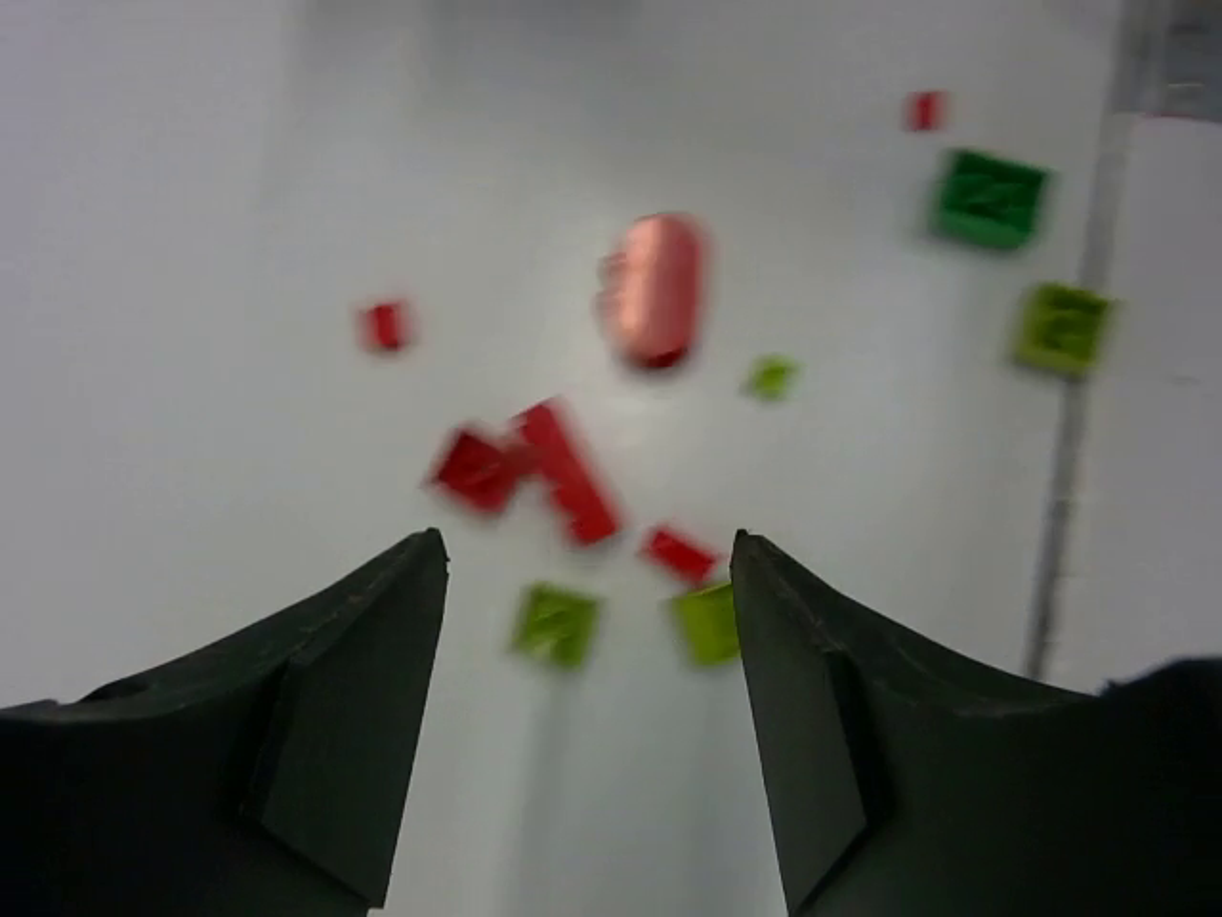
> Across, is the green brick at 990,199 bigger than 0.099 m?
no
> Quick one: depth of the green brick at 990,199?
0.331 m
